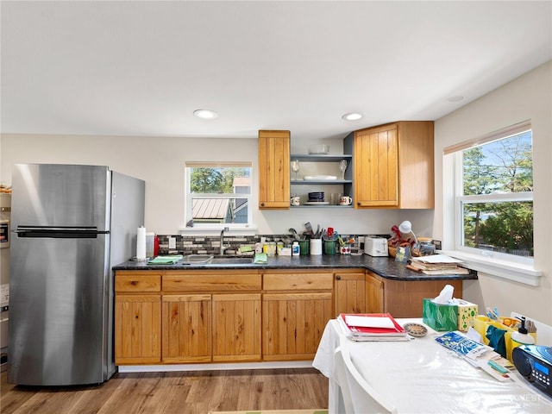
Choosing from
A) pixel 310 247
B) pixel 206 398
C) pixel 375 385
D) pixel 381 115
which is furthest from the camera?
pixel 310 247

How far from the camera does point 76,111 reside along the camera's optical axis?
6.93ft

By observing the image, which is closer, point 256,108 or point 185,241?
point 256,108

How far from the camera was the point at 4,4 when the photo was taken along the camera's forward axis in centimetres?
104

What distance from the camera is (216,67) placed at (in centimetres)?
147

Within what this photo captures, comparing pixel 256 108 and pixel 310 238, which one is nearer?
pixel 256 108

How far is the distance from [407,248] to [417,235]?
39 cm

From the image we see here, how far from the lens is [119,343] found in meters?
2.11

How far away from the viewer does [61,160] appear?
2.72 m

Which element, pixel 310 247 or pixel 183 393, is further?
pixel 310 247

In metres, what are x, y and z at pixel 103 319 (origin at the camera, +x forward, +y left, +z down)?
(2.01, 1.39, 0.91)

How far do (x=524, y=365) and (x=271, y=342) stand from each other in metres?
1.73

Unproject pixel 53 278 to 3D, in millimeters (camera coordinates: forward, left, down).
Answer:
(1958, 1752, 561)

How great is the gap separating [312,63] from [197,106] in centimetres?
102

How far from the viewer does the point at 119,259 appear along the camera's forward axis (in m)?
2.20

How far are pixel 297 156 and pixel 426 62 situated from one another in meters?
1.44

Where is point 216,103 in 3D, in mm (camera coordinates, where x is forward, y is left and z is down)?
(1962, 467, -815)

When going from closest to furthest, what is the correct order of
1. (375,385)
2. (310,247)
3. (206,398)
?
(375,385)
(206,398)
(310,247)

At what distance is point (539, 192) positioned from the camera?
1.48 m

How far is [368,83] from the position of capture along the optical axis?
166 centimetres

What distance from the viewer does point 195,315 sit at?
2152mm

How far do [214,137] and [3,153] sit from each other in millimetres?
2260

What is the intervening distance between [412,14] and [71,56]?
5.73ft
